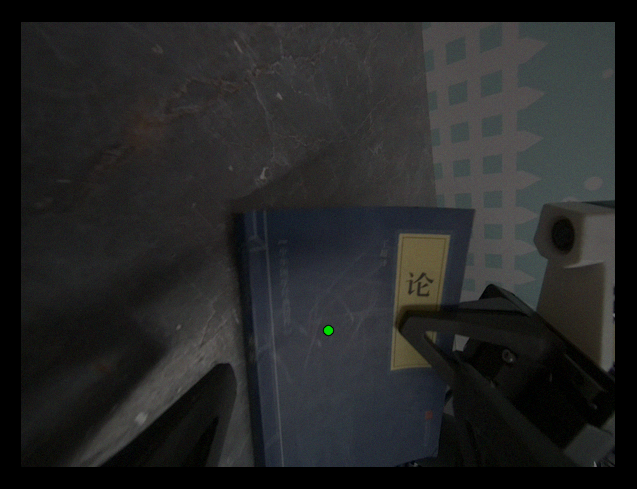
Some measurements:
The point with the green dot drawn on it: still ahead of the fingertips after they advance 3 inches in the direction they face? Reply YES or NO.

NO

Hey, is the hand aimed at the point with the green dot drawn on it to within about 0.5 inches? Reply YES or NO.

NO

